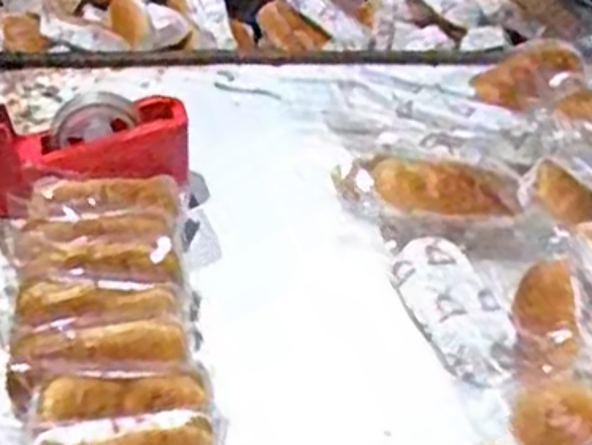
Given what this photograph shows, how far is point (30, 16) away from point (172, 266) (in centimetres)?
79.4

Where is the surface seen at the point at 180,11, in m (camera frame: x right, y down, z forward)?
(-0.170, -0.311, 1.453)

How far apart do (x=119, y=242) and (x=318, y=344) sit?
20.4cm

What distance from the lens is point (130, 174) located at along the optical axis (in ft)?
3.13

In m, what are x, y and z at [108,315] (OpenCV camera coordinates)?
(-0.151, 0.075, 0.803)

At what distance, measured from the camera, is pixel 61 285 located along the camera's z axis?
0.81 metres

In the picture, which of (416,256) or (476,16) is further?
(476,16)

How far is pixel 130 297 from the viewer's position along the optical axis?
82.0cm

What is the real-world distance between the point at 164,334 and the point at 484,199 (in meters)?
0.35

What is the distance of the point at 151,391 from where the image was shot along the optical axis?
2.474ft

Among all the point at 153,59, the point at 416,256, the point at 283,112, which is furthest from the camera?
the point at 153,59

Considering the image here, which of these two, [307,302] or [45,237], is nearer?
[45,237]

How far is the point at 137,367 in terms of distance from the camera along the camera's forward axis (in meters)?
0.77

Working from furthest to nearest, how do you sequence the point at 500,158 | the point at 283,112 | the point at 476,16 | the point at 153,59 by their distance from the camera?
the point at 476,16 → the point at 153,59 → the point at 283,112 → the point at 500,158

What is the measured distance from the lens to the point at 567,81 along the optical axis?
3.743 ft

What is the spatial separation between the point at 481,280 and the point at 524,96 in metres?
0.33

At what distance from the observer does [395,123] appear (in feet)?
3.55

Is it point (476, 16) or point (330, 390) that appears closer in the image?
point (330, 390)

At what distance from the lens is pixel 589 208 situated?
964mm

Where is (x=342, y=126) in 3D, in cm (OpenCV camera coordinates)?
(5.1, -10.8, 112.8)

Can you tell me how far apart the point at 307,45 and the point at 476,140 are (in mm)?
472

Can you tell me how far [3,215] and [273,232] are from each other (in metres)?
0.27

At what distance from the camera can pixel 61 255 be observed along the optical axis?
831 millimetres
